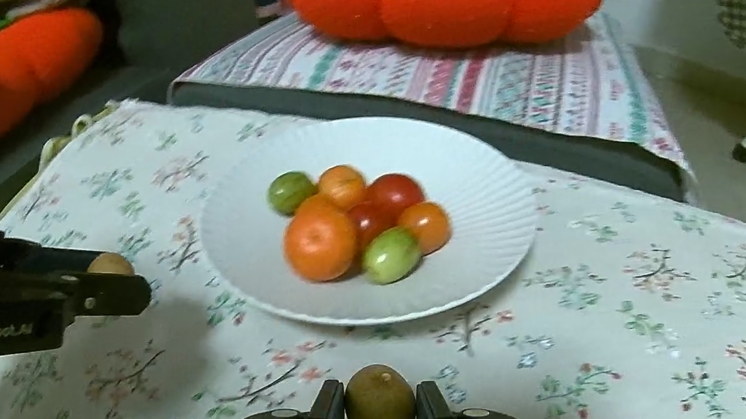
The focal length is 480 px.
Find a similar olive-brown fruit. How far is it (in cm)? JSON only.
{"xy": [380, 403], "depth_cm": 13.2}
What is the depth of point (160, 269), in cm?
31.3
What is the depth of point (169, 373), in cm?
25.5
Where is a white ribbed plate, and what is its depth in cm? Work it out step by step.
Location: (487, 204)
Edge pixels: (197, 222), (536, 222)
Size in pixels = 536 − 197 = 339 px
True size ≈ 20.8 cm
Depth = focal length × true size / size in pixels = 480 × 20.8 / 339 = 29.5 cm
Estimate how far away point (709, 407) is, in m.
0.225
